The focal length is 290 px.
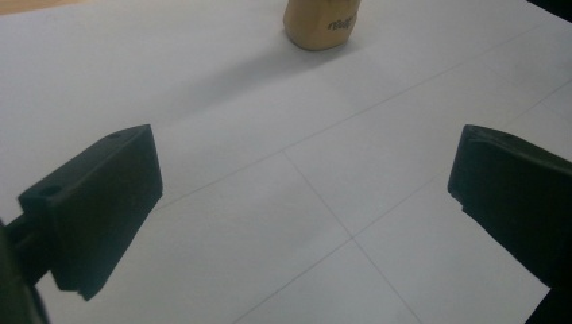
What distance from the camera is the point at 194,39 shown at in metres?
0.330

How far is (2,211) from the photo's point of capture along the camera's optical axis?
0.194 meters

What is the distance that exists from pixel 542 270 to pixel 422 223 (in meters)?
0.174

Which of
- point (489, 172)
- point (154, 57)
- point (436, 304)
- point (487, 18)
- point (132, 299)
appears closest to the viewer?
point (489, 172)

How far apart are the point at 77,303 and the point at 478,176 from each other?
0.212 meters

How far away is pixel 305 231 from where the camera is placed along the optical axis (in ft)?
0.704

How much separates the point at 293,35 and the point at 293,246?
0.795 feet

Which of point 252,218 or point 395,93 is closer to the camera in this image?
point 252,218

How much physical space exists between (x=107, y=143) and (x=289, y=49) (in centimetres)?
30.1

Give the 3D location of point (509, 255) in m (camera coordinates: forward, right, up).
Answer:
(0.225, 0.173, -0.072)

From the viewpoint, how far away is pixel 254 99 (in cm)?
28.7

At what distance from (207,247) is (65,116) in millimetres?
171

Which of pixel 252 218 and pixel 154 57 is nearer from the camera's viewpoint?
pixel 252 218

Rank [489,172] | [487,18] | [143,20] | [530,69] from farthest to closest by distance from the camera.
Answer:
[487,18] > [530,69] > [143,20] > [489,172]

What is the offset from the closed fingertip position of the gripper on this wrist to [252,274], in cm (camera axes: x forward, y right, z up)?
(8.5, -2.6, -7.9)

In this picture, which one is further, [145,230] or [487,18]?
[487,18]

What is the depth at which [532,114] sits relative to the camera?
328mm

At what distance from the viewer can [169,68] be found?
29.8 centimetres

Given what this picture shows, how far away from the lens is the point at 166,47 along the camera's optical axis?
31.5 centimetres

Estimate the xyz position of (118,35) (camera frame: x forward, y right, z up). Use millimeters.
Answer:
(318, -184, 138)

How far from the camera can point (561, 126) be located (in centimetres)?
32.2

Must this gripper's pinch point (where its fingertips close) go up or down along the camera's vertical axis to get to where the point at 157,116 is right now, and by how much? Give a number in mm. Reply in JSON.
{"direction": "up", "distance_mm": 36}

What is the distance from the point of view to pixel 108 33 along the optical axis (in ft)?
1.043

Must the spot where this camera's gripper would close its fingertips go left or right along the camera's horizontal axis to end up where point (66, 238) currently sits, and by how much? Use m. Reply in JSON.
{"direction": "left", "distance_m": 0.047}

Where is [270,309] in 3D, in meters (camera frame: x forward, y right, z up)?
(0.181, -0.010, -0.092)

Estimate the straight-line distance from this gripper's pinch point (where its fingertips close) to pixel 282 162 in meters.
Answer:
0.140

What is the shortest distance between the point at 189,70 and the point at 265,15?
143mm
